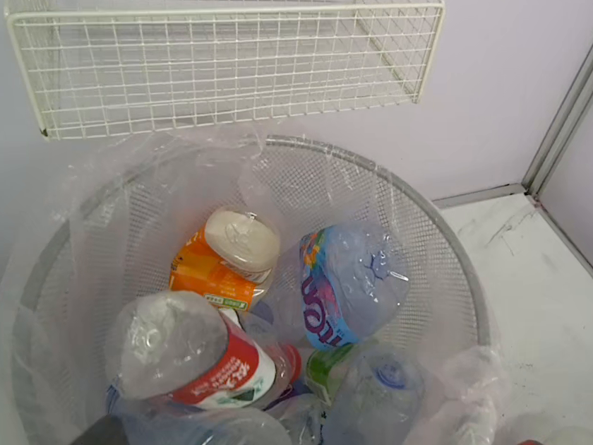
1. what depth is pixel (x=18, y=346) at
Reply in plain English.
The z-distance from the camera to pixel (x=18, y=346) is 25.7 cm.
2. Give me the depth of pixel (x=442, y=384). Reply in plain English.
The range from the camera to pixel (x=442, y=384) is 26.1 cm.
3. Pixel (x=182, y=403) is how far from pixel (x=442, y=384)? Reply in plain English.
The segment joining pixel (x=442, y=384) and pixel (x=182, y=403) has a length of 14.8 cm.
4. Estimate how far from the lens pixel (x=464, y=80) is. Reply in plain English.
From the viewpoint of this photo, pixel (x=464, y=80) is 61.4 cm away.
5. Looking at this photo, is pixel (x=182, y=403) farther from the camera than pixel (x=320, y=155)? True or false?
false
